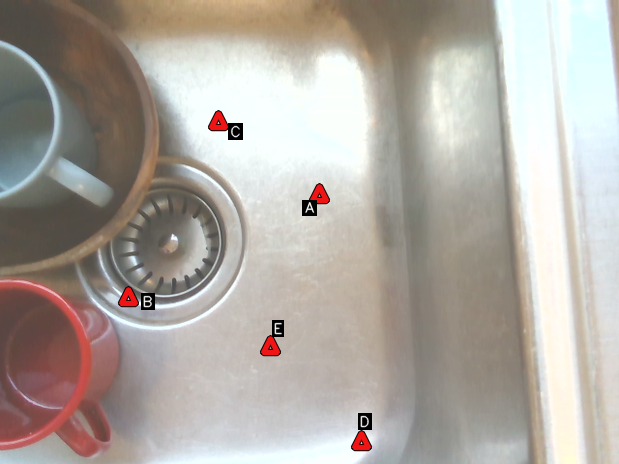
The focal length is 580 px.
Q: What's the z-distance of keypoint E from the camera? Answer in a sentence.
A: The z-distance from the camera to keypoint E is 384 mm.
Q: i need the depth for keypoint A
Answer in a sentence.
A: Looking through the camera, keypoint A is about 390 mm away.
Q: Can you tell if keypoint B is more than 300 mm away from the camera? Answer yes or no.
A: yes
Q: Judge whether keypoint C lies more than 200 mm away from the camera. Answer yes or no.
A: yes
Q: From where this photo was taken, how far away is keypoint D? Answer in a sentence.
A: Keypoint D lies at roughly 381 mm from the camera.
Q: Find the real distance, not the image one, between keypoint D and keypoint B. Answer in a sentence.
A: Measured in 3D, the distance from keypoint D to keypoint B is 178 mm.
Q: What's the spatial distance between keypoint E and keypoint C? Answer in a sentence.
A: A string stretched from keypoint E to keypoint C would measure 154 mm.
